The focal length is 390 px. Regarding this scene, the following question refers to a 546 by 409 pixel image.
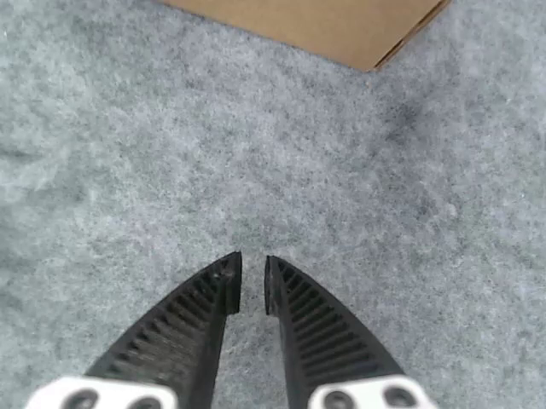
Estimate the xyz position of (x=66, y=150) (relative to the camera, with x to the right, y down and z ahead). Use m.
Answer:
(-0.098, -0.024, 0.189)

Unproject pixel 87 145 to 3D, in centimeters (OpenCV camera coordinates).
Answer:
(-8.9, -2.7, 19.2)

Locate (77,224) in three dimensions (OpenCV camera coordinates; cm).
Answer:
(-9.2, 1.2, 18.6)

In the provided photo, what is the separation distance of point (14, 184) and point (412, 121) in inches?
8.30

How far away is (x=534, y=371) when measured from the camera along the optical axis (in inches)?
8.99

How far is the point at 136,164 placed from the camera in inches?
7.65

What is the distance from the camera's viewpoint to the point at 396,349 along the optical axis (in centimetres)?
21.3

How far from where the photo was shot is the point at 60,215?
0.611 ft

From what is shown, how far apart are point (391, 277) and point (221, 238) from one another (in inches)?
3.81

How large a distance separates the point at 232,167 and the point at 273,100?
43 mm

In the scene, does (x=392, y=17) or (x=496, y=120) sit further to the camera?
(x=496, y=120)

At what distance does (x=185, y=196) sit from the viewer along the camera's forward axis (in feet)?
0.653

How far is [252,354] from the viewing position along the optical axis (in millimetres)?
198

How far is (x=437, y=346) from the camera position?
0.218m

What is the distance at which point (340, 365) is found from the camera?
8.8 cm

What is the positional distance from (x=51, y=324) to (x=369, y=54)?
202 millimetres

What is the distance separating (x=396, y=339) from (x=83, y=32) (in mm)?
229

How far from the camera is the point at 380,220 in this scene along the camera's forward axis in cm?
21.7

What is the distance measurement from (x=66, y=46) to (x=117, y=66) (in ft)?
0.084

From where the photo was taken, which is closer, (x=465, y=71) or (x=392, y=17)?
(x=392, y=17)
